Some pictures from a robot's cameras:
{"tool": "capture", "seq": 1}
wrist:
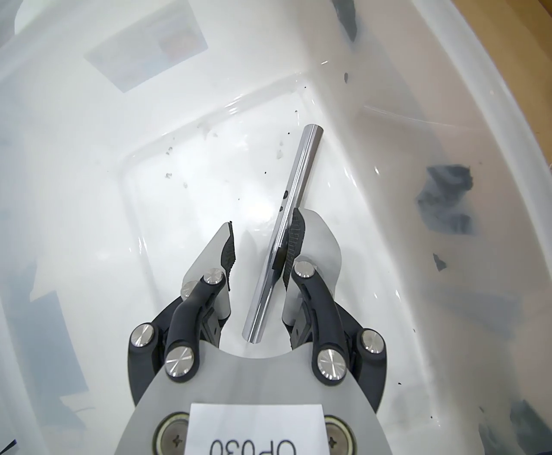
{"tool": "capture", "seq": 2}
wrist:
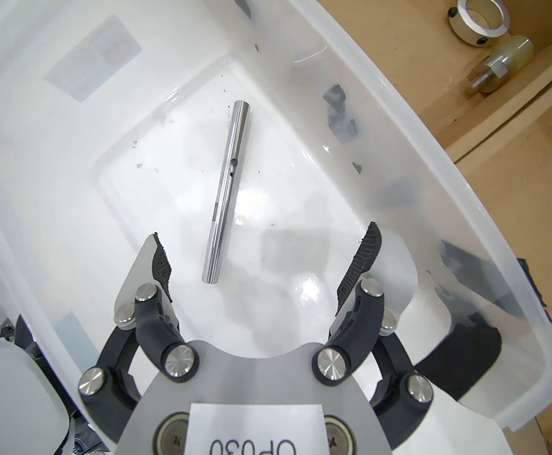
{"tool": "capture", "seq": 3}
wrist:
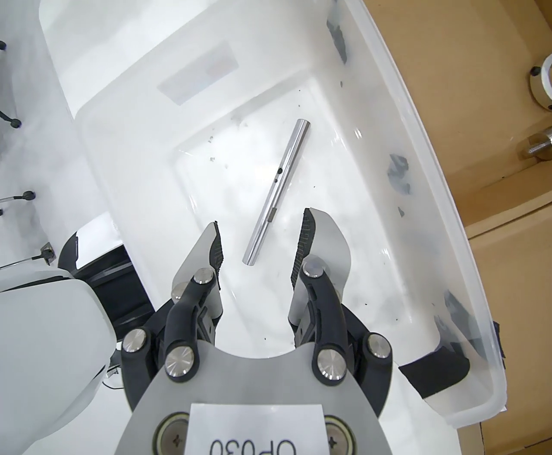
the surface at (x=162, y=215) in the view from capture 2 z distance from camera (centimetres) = 19.1
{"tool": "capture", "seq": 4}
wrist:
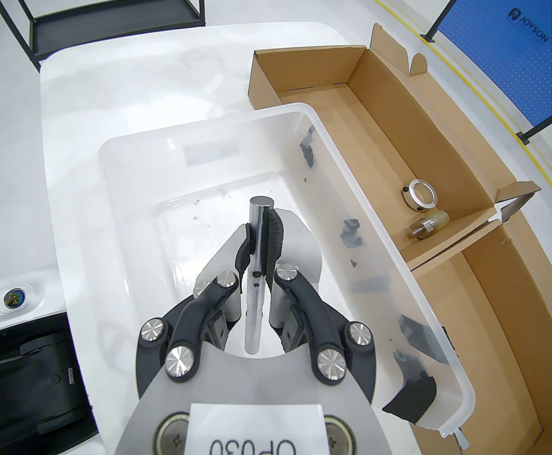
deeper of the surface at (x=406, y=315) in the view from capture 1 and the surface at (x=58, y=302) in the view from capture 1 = surface at (x=58, y=302) in the view from capture 1
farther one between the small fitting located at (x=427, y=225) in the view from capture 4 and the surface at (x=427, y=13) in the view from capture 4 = surface at (x=427, y=13) in the view from capture 4
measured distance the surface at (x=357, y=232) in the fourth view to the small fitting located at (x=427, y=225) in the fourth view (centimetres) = 15.7
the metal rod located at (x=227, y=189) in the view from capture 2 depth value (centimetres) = 18.3
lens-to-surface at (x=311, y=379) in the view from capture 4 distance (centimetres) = 5.7
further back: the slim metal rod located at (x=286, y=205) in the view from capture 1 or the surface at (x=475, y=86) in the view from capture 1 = slim metal rod located at (x=286, y=205) in the view from capture 1
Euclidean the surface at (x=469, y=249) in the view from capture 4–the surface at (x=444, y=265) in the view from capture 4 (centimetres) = 4.8
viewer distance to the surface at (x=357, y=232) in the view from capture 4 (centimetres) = 19.9
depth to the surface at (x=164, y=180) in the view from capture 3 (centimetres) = 24.6
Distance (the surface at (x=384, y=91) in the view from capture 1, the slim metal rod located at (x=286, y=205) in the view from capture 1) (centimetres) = 8.4
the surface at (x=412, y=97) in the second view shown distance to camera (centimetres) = 16.2
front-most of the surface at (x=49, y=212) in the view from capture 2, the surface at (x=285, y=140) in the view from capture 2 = surface at (x=285, y=140) in the view from capture 2
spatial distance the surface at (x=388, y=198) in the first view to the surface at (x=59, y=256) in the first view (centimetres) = 27.4
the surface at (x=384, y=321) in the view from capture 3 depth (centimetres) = 20.4
